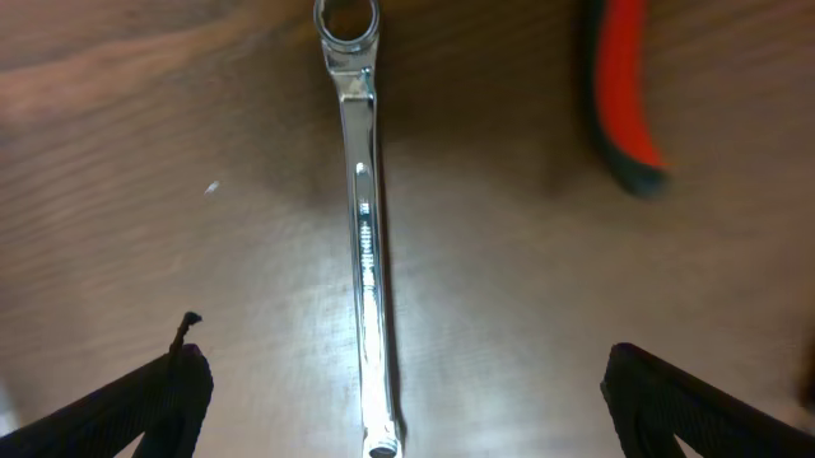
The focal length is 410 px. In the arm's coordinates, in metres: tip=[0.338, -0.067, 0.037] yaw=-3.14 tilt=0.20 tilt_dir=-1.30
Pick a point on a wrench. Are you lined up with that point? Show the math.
Wrench: at (349, 52)
Going straight down, the gripper lands at: (411, 294)
Offset right in the picture ≈ -0.018 m
Offset up in the picture ≈ 0.077 m
Picture right, in the arm's axes = (cos(yaw), sin(yaw)) = (cos(-3.14), sin(-3.14)) = (-1.000, -0.002)
Picture up, in the arm's axes = (-sin(yaw), cos(yaw)) = (0.002, -1.000)
Move = offset right · picture right + offset up · picture up = -0.018 · (-1.000, -0.002) + 0.077 · (0.002, -1.000) = (0.018, -0.077) m
New position = tip + move = (0.338, -0.067) + (0.018, -0.077) = (0.356, -0.144) m
Distance to move = √(0.018² + (-0.077)²) = 0.079 m
Lined up (within 0.02 m)? 0.079 ≥ 0.02, so no
